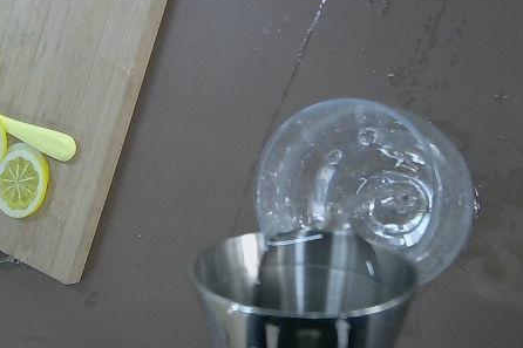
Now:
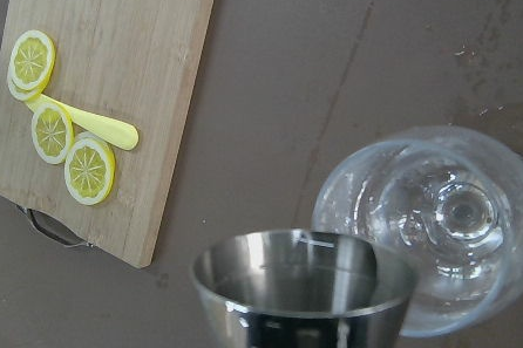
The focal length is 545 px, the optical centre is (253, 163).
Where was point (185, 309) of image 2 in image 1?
[114, 329]
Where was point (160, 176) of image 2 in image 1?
[96, 188]
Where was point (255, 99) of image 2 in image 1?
[198, 113]
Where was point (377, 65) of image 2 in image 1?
[316, 83]
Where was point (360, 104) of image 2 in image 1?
hidden
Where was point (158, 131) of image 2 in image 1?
[98, 143]
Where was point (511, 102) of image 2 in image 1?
[438, 119]
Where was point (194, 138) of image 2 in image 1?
[134, 152]
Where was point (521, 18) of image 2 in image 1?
[447, 43]
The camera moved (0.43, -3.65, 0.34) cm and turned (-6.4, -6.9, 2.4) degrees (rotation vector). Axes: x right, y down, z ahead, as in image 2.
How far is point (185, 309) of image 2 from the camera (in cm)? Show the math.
Match in image 1: (114, 329)
Lens distortion: small
Corrected for the turn = (114, 329) rotated by (6.4, 6.9, -2.4) degrees = (190, 266)
Shift in y = 266 − 309 = -43 px
Pixels from centre = 266 − 163 = 103 px
Depth = (focal length × move down − pixels from centre × move ahead) ÷ shift = (545 × (-3.65) − 103 × 0.34) ÷ (-43) = (-1989.25 − 35.02) ÷ (-43) = -2024.27 ÷ (-43) = 47.1 cm
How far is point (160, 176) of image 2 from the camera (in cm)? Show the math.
Match in image 1: (96, 188)
Lens distortion: small
Corrected for the turn = (96, 188) rotated by (6.4, 6.9, -2.4) degrees = (165, 132)
Shift in y = 132 − 176 = -44 px
Pixels from centre = 132 − 163 = -31 px
Depth = (focal length × move down − pixels from centre × move ahead) ÷ shift = (545 × (-3.65) − (-31) × 0.34) ÷ (-44) = (-1989.25 − (-10.54)) ÷ (-44) = -1978.71 ÷ (-44) = 45.0 cm
